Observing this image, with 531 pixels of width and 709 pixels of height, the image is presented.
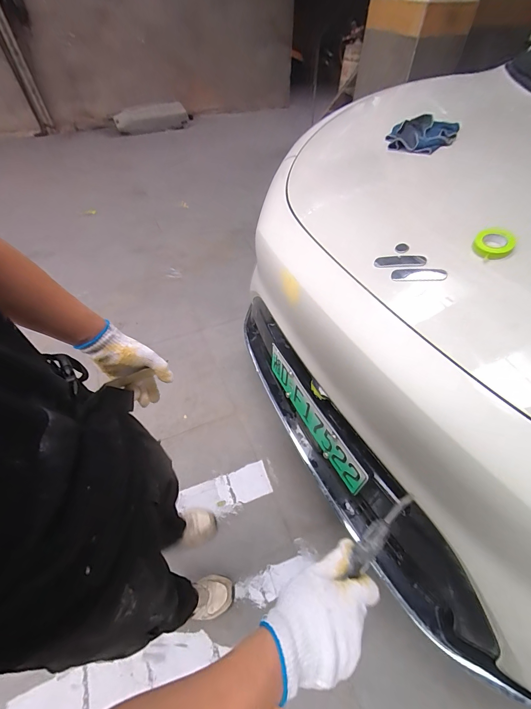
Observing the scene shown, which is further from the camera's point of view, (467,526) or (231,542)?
(231,542)

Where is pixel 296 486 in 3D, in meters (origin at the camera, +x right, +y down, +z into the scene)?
(0.125, 0.536, 1.262)

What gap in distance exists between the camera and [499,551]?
0.522 m

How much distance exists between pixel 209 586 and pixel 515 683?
31.10 inches

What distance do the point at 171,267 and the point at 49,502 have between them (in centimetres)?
216.4

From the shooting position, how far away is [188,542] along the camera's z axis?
3.575 ft

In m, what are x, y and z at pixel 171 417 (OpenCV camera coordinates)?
(-0.429, 0.291, 1.429)

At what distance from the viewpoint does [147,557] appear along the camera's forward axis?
513mm

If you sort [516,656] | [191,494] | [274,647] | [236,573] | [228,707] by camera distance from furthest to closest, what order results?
1. [191,494]
2. [236,573]
3. [516,656]
4. [274,647]
5. [228,707]

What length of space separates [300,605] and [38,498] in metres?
0.290

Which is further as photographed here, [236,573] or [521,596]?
[236,573]

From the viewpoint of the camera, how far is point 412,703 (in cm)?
85.9

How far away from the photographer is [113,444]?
397 millimetres

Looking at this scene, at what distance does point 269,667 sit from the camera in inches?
11.65

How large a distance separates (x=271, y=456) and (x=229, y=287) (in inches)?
46.16

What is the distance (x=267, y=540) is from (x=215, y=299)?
1372mm

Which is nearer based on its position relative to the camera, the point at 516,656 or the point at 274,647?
the point at 274,647

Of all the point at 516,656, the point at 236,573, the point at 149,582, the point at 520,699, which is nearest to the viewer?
the point at 149,582

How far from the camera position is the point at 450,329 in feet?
2.238

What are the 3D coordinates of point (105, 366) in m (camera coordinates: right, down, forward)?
(-0.279, 0.020, 0.541)

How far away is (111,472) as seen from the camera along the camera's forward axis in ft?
1.275

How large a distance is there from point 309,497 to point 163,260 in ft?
6.369

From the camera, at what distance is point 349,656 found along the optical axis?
0.333m
